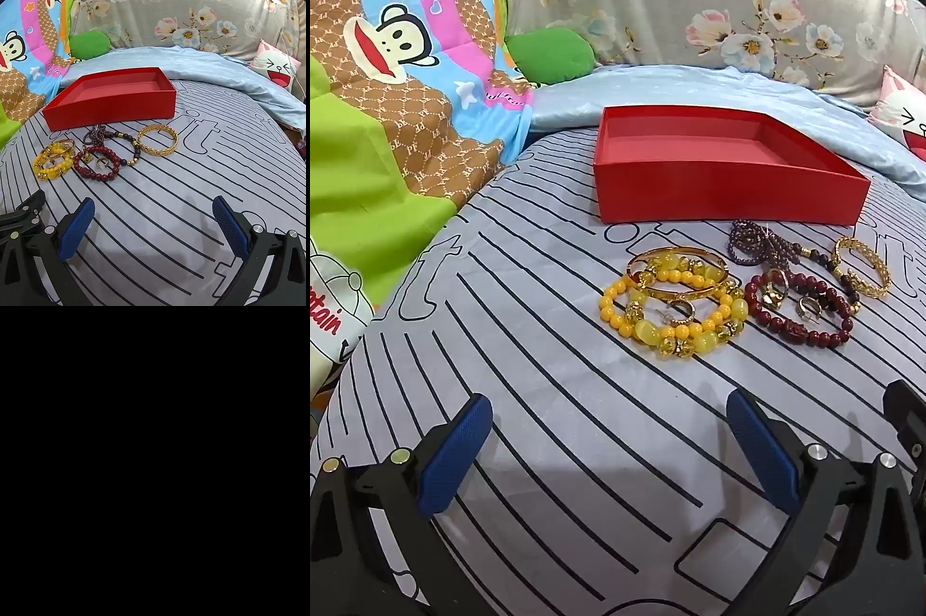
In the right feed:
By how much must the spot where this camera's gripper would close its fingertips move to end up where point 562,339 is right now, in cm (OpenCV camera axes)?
(-2.4, -1.9, 1.9)

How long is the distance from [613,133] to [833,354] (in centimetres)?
37.1

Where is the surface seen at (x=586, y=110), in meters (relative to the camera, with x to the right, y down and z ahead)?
(-0.046, -0.310, 0.379)

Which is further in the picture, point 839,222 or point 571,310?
point 839,222

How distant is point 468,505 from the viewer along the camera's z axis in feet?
0.30

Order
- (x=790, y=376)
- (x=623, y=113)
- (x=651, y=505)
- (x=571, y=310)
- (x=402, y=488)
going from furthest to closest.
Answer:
(x=623, y=113) > (x=571, y=310) > (x=790, y=376) > (x=651, y=505) > (x=402, y=488)

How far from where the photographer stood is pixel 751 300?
154mm

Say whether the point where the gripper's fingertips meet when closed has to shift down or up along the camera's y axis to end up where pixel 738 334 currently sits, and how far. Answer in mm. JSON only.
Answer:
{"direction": "up", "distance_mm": 21}

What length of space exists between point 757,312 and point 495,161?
0.37m

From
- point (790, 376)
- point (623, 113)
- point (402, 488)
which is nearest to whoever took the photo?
point (402, 488)

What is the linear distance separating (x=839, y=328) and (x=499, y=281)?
0.22m

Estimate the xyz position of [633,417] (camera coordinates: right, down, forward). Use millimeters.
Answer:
(7, 47, 121)

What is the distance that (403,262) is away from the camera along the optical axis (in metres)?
0.23

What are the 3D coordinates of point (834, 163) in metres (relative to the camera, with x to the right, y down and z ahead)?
(0.221, -0.144, 0.206)

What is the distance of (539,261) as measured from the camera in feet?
0.63

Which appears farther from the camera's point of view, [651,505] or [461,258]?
[461,258]

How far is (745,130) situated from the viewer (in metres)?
0.34

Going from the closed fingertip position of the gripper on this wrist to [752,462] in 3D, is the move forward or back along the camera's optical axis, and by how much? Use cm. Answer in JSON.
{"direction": "back", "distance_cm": 4.6}

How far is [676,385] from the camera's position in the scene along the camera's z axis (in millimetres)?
130

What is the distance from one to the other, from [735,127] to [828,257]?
27.4 cm

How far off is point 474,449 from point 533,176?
278 mm

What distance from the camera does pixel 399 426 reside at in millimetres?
115

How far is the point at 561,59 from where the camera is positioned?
27.74 inches

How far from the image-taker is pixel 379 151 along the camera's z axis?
19.1 centimetres

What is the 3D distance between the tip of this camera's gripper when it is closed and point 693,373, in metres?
0.04

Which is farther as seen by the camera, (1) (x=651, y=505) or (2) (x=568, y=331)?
(2) (x=568, y=331)

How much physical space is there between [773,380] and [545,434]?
0.362 ft
